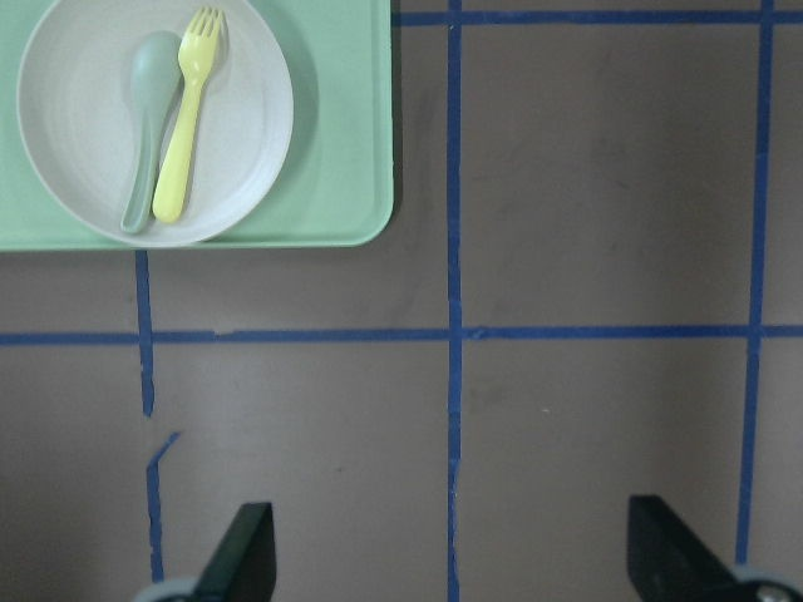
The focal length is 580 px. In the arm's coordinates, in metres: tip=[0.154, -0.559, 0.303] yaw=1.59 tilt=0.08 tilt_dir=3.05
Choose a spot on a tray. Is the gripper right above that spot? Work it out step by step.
Tray: at (330, 200)
Where the gripper would land: (419, 365)
Error right in the picture ≈ -0.066 m
Error up in the picture ≈ 0.131 m
Picture right, in the arm's axes = (cos(yaw), sin(yaw)) = (cos(1.59), sin(1.59)) = (-0.019, 1.000)
Picture up, in the arm's axes = (-sin(yaw), cos(yaw)) = (-1.000, -0.019)
Move = error right × picture right + error up × picture up = -0.066 × (-0.019, 1.000) + 0.131 × (-1.000, -0.019) = (-0.130, -0.068) m
Target = tip + move = (0.154, -0.559) + (-0.130, -0.068) = (0.024, -0.627) m
Distance to move = √((-0.130)² + (-0.068)²) = 0.147 m
Lined up (within 0.02 m)? 0.147 ≥ 0.02, so no
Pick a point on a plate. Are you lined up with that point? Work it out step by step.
Plate: at (73, 99)
Where the gripper would land: (419, 365)
Error right in the picture ≈ -0.258 m
Error up in the picture ≈ 0.210 m
Picture right, in the arm's axes = (cos(yaw), sin(yaw)) = (cos(1.59), sin(1.59)) = (-0.019, 1.000)
Picture up, in the arm's axes = (-sin(yaw), cos(yaw)) = (-1.000, -0.019)
Move = error right × picture right + error up × picture up = -0.258 × (-0.019, 1.000) + 0.210 × (-1.000, -0.019) = (-0.205, -0.262) m
Target = tip + move = (0.154, -0.559) + (-0.205, -0.262) = (-0.051, -0.821) m
Distance to move = √((-0.205)² + (-0.262)²) = 0.333 m
Lined up (within 0.02 m)? 0.333 ≥ 0.02, so no
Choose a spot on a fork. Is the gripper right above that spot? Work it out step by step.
Fork: at (198, 43)
Where the gripper would land: (419, 365)
Error right in the picture ≈ -0.156 m
Error up in the picture ≈ 0.242 m
Picture right, in the arm's axes = (cos(yaw), sin(yaw)) = (cos(1.59), sin(1.59)) = (-0.019, 1.000)
Picture up, in the arm's axes = (-sin(yaw), cos(yaw)) = (-1.000, -0.019)
Move = error right × picture right + error up × picture up = -0.156 × (-0.019, 1.000) + 0.242 × (-1.000, -0.019) = (-0.239, -0.161) m
Target = tip + move = (0.154, -0.559) + (-0.239, -0.161) = (-0.085, -0.720) m
Distance to move = √((-0.239)² + (-0.161)²) = 0.288 m
Lined up (within 0.02 m)? 0.288 ≥ 0.02, so no
